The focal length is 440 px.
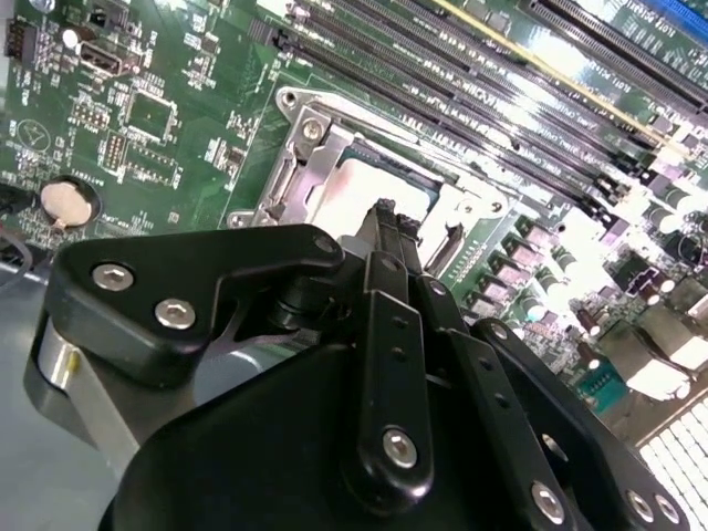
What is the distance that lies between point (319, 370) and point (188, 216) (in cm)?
13.2

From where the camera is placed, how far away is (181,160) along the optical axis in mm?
176

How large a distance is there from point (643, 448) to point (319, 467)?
0.21 metres

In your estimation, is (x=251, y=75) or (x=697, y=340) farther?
(x=697, y=340)

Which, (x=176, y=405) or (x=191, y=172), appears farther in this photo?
(x=191, y=172)

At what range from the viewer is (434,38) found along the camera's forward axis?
0.15m

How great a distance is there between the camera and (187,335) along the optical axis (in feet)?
0.23

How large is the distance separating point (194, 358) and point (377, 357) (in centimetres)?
3.1

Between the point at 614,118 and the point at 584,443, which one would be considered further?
the point at 614,118

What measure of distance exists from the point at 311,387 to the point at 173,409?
0.87 inches

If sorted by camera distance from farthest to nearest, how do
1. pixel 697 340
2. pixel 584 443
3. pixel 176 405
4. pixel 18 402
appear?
pixel 697 340 → pixel 18 402 → pixel 584 443 → pixel 176 405

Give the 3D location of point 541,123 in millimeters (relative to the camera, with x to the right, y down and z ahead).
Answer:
(71, -53, 165)

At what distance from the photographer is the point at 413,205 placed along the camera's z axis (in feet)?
0.58

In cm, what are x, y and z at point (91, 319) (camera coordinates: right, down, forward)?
(-4.0, 0.8, 6.6)

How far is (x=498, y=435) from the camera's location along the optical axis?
73 mm

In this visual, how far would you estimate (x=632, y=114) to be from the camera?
0.16 m

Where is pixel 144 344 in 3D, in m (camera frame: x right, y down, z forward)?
(-0.031, 0.012, 0.065)

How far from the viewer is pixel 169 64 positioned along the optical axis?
15.8 cm

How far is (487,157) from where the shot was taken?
0.17 m

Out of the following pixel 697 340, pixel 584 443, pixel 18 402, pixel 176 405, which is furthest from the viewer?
pixel 697 340

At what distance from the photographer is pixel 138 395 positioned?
0.221 ft

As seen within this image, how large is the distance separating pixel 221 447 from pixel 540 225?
0.545ft

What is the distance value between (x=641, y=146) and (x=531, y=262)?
0.197 feet
